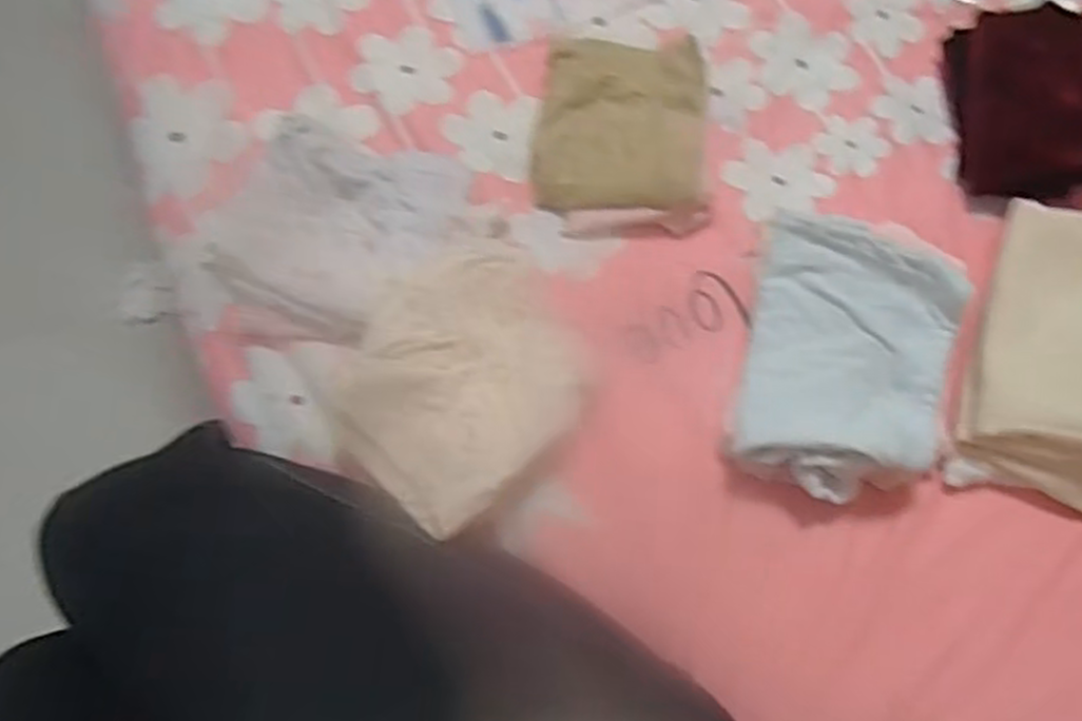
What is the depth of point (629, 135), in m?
0.566
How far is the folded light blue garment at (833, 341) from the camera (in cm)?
53.4
